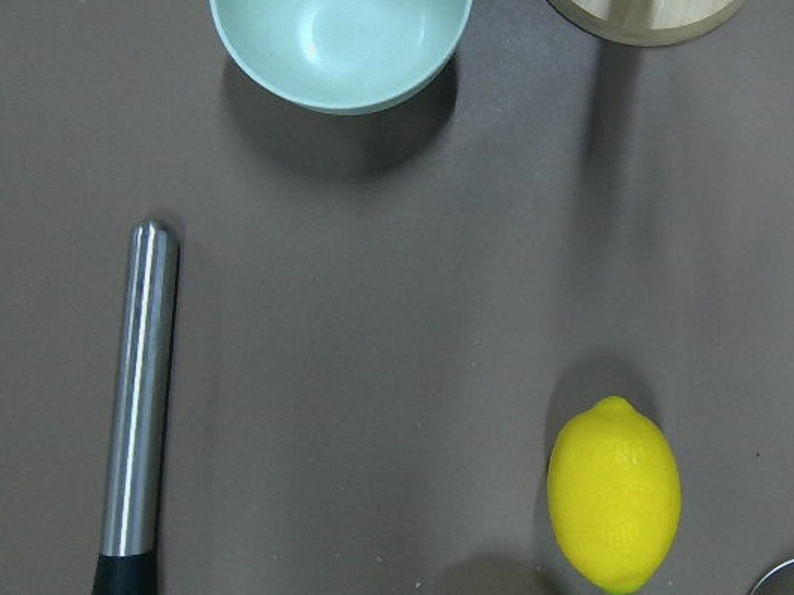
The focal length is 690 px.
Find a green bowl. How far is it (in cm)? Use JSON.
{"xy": [341, 3], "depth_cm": 40.1}
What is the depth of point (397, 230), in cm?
39.1
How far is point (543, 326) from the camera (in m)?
0.385
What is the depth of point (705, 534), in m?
0.371
